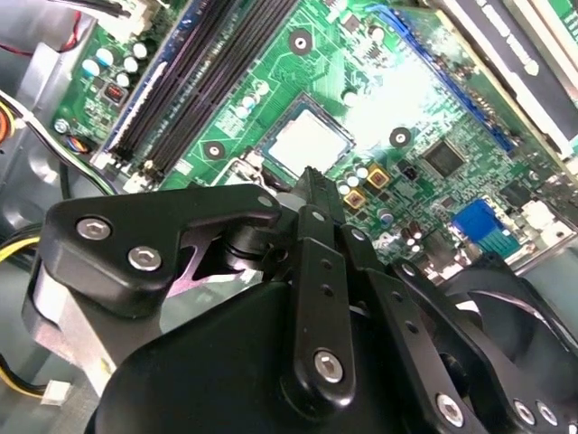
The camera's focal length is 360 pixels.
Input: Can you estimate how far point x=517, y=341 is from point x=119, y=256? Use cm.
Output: About 16 cm.
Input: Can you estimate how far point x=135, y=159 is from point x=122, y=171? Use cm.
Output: About 1 cm.
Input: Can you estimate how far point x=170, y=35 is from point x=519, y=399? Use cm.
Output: About 17 cm.
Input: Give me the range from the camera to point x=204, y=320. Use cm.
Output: About 7 cm.
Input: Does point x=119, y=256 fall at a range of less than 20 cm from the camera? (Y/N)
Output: Y.
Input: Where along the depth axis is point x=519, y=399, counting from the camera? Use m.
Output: About 0.09 m.
